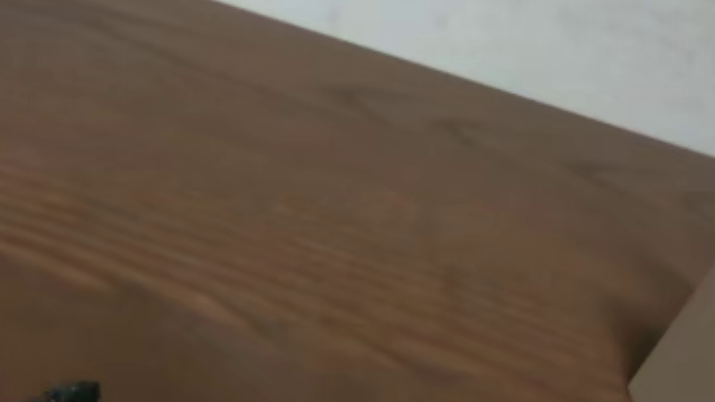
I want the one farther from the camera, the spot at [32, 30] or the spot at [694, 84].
spot at [694, 84]
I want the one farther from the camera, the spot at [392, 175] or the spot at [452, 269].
spot at [392, 175]
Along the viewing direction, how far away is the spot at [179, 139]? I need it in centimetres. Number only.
42.9
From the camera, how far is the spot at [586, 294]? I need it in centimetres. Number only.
40.7
